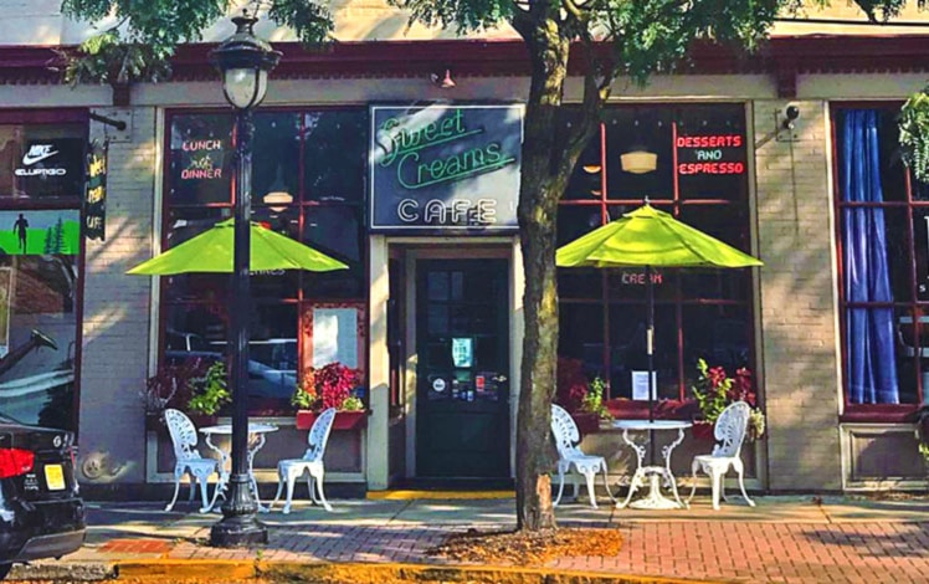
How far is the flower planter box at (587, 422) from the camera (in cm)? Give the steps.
Edge pixels: (572, 418), (599, 418)
True size ≈ 29.5 cm
Apparent size = 599 − 572 = 27 px
Focal length ≈ 990 px
Depth = focal length × true size ÷ apparent size = 990 × 29.5 ÷ 27 = 1081.7 cm
